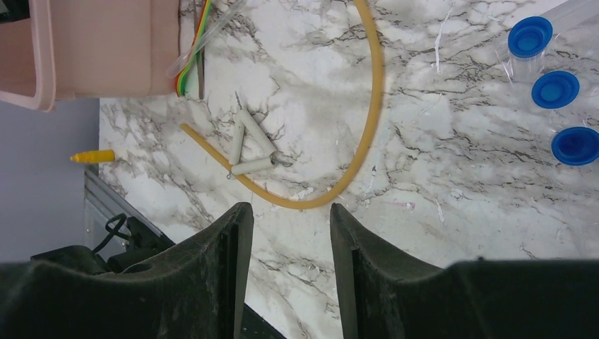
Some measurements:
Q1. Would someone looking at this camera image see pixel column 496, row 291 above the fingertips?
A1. no

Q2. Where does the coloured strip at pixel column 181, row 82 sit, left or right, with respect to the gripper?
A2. left

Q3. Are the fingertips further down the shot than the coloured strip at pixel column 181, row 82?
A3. yes

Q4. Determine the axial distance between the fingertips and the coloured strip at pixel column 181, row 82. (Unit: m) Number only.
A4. 0.236

